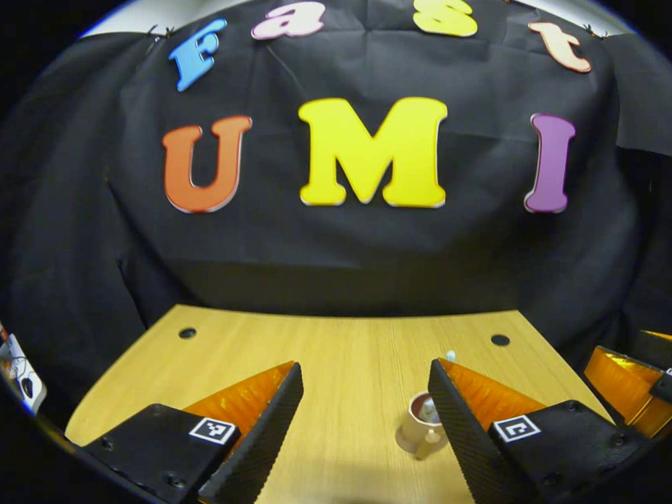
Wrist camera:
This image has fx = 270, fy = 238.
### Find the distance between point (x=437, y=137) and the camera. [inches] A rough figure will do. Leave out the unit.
16

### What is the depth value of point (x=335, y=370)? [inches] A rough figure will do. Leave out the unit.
16

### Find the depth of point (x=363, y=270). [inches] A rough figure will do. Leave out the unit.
20

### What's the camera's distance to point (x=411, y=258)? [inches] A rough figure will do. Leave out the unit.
19

